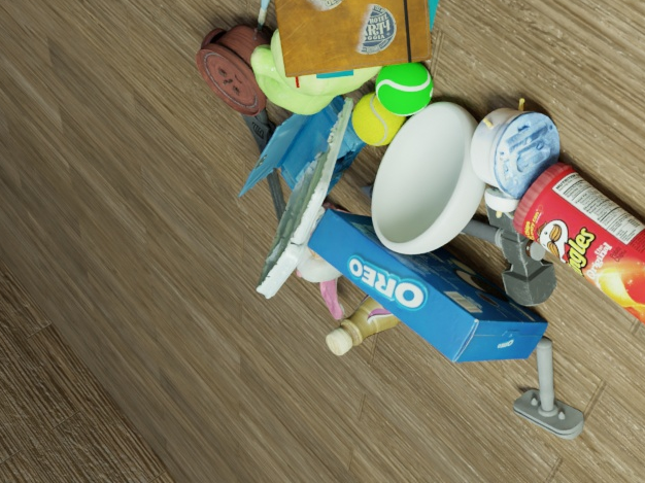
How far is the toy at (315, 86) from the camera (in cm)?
111.7
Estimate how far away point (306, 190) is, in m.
1.101
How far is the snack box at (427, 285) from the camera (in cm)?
111.2
